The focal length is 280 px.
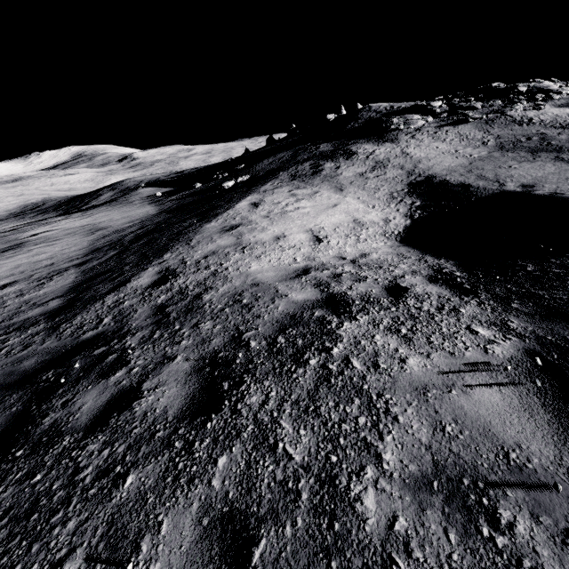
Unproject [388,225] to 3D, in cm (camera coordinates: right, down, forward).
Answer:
(340, -194, 934)

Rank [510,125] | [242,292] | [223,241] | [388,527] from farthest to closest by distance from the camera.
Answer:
1. [510,125]
2. [223,241]
3. [242,292]
4. [388,527]

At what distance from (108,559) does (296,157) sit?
76.3ft

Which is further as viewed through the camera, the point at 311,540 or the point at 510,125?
the point at 510,125

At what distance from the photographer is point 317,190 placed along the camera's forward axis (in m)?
13.0

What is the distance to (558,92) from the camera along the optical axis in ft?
68.7

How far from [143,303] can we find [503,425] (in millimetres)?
5584

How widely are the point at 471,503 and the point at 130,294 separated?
20.2 feet

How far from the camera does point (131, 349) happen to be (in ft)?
13.3

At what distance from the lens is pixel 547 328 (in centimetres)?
323

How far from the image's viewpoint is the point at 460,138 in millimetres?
17750

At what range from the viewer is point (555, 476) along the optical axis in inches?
67.1

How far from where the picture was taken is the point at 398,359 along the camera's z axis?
9.34ft

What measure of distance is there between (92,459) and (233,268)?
4.33m

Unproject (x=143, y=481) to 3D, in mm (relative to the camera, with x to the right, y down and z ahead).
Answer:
(-1075, 1502, 2170)

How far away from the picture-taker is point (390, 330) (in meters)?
3.41

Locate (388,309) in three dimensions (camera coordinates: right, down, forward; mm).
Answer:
(1454, 353, 3959)

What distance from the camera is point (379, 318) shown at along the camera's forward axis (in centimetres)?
371

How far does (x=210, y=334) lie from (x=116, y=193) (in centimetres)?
7107

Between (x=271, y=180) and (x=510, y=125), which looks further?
(x=510, y=125)

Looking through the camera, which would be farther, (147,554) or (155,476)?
(155,476)

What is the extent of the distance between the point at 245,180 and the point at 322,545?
2049 centimetres

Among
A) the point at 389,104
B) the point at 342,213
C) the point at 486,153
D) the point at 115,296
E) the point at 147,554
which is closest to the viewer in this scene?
the point at 147,554
